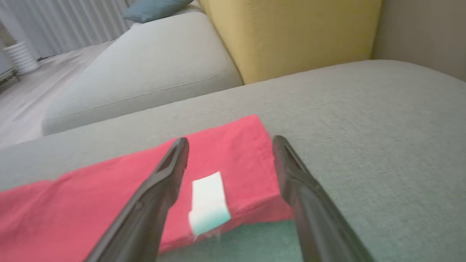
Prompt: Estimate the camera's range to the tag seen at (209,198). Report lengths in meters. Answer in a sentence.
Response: In this image, the depth of the tag seen at (209,198) is roughly 0.160 meters.

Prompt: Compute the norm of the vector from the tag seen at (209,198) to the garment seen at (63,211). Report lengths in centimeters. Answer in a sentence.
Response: The segment joining the tag seen at (209,198) and the garment seen at (63,211) has a length of 13.2 centimeters.

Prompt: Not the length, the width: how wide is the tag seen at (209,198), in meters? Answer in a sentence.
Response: The tag seen at (209,198) has a width of 0.026 meters.

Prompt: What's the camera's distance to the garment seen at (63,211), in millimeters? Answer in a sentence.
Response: Seen from the camera, the garment seen at (63,211) lies at a depth of 177 millimeters.

